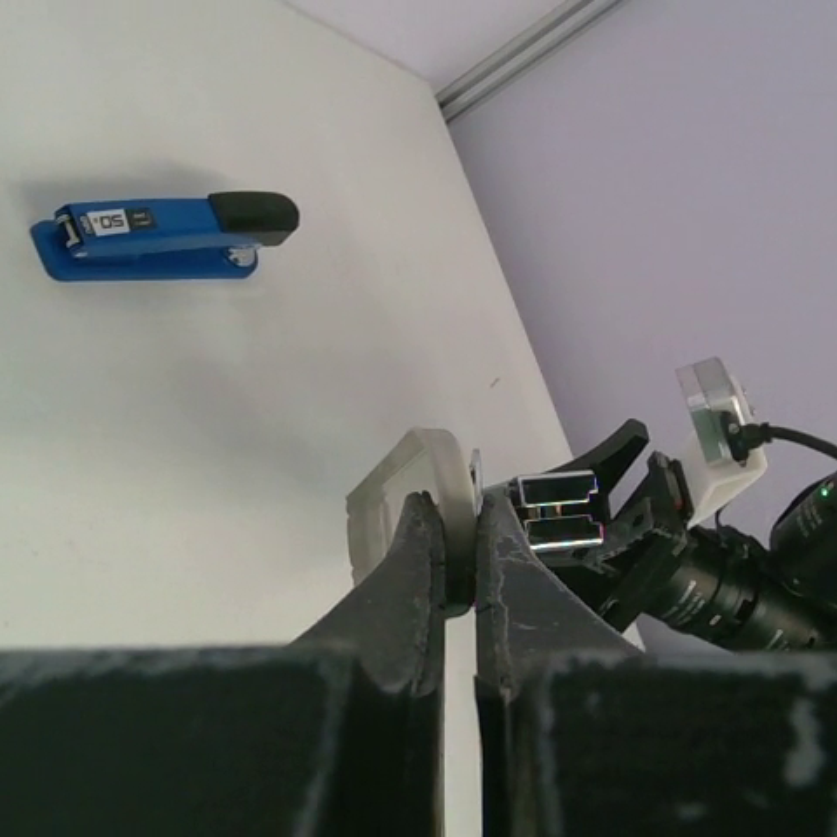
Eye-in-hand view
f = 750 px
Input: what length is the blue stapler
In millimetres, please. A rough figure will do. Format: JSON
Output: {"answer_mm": 142}
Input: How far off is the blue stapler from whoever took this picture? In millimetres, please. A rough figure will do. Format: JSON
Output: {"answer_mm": 401}
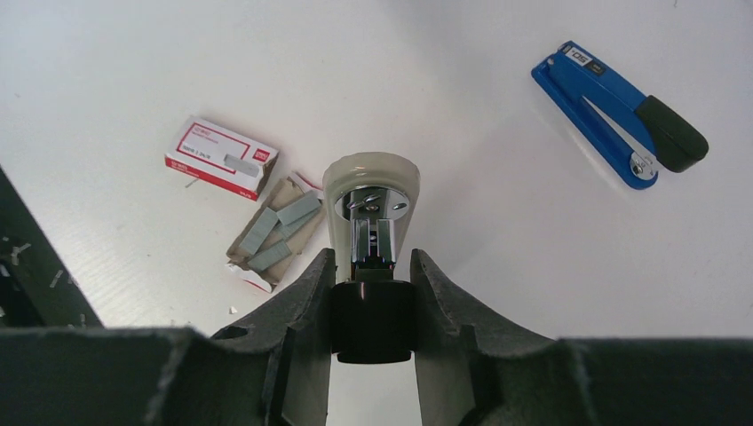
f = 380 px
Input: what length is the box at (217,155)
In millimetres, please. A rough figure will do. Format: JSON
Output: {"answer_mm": 68}
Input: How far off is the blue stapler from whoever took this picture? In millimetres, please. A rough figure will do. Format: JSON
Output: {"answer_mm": 323}
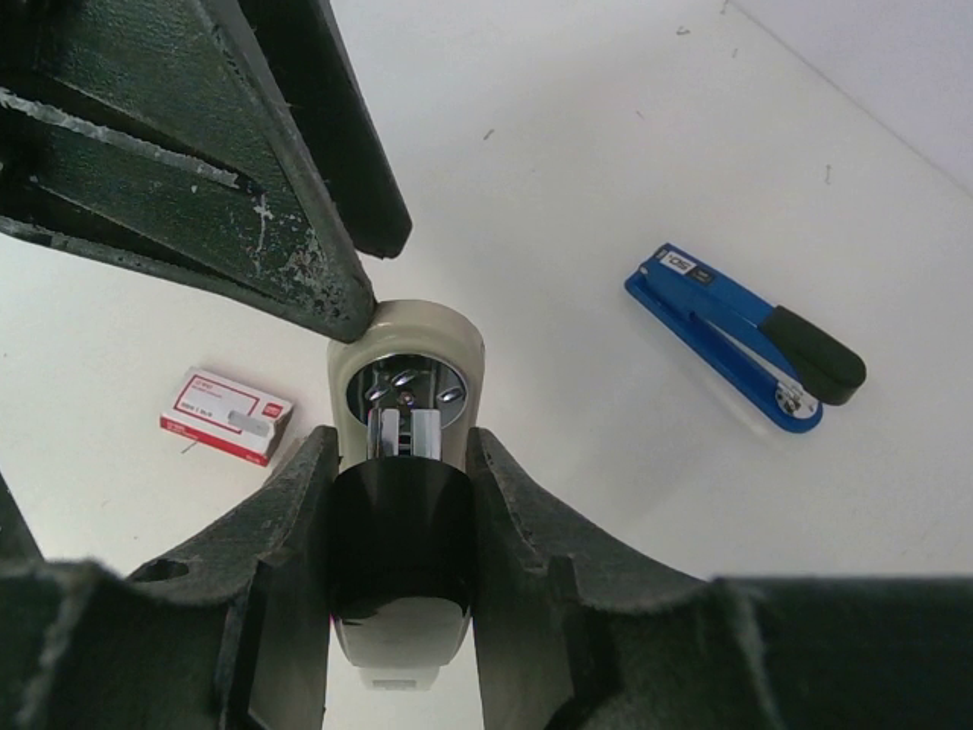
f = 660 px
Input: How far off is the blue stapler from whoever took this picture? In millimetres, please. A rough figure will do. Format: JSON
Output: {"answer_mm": 396}
